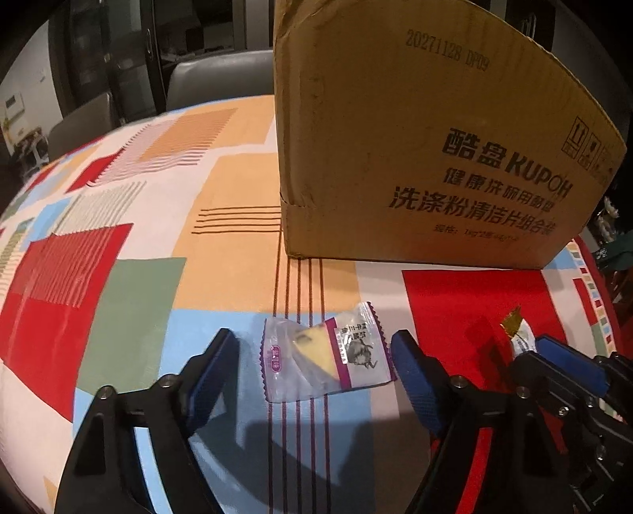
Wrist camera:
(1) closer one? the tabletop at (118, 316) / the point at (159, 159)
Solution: The closer one is the tabletop at (118, 316).
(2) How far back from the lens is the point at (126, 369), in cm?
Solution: 10 centimeters, roughly.
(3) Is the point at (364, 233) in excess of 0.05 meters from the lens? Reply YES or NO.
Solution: YES
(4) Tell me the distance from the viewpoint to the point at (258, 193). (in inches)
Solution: Close to 8 inches.
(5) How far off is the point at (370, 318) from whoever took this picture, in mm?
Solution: Maybe 120 millimeters.
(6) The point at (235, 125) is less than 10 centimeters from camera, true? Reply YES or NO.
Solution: NO
